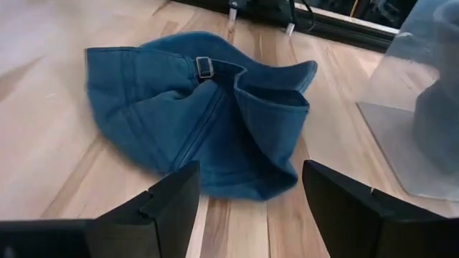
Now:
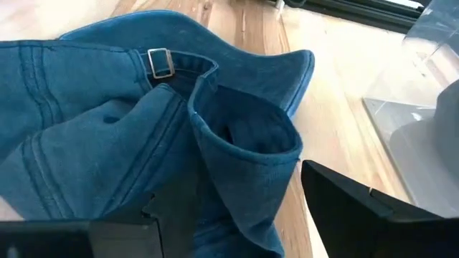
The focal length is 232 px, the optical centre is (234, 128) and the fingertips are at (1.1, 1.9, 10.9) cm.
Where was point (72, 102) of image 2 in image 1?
[147, 89]
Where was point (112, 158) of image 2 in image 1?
[183, 120]
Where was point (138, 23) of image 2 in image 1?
[186, 39]
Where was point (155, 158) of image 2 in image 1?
[210, 122]
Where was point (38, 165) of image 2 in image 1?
[137, 123]
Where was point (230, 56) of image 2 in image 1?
[251, 66]
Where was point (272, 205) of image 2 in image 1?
[292, 141]
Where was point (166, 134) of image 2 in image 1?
[215, 108]
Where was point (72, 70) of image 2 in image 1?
[150, 67]
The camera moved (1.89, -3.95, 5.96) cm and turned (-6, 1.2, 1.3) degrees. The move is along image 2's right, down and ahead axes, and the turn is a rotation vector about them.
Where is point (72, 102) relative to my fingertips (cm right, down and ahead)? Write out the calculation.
In image 1: (147, 89)
Lens distortion: small
Corrected for the turn = (147, 89) rotated by (6, -1.2, -1.3) degrees = (138, 65)
Parallax in x = 138 - 72 = 66 px
Pixels from centre = 138 - 234 = -96 px
Depth = (focal length · move right - pixels from centre · move ahead) / parallax = (232 · 1.89 - (-96) · 5.96) / 66 = (438.48 - (-572.16)) / 66 = 1010.64 / 66 = 15.3 cm
Right of the camera = (x - centre x) · depth / focal length = (72 - 234) · 15.3 / 232 = -10.7 cm
Down from the camera = (y - centre y) · depth / focal length = (102 - 128) · 15.3 / 232 = -1.7 cm
From the fingertips = (right, down, depth) - fingertips = (-10.7, -1.7, 15.3) - (1.1, 1.9, 10.9) = (-11.8, -3.6, 4.4) cm
Between the fingers? no
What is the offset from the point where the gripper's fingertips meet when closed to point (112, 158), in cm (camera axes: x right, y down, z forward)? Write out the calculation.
In image 1: (183, 120)
Lens distortion: small
Corrected for the turn = (183, 120) rotated by (6, -1.2, -1.3) degrees = (177, 97)
Parallax in x = 177 - 112 = 65 px
Pixels from centre = 177 - 234 = -57 px
Depth = (focal length · move right - pixels from centre · move ahead) / parallax = (232 · 1.89 - (-57) · 5.96) / 65 = (438.48 - (-339.72)) / 65 = 778.2 / 65 = 12.0 cm
Right of the camera = (x - centre x) · depth / focal length = (112 - 234) · 12.0 / 232 = -6.3 cm
Down from the camera = (y - centre y) · depth / focal length = (158 - 128) · 12.0 / 232 = 1.6 cm
From the fingertips = (right, down, depth) - fingertips = (-6.3, 1.6, 12.0) - (1.1, 1.9, 10.9) = (-7.4, -0.3, 1.1) cm
Between the fingers? no
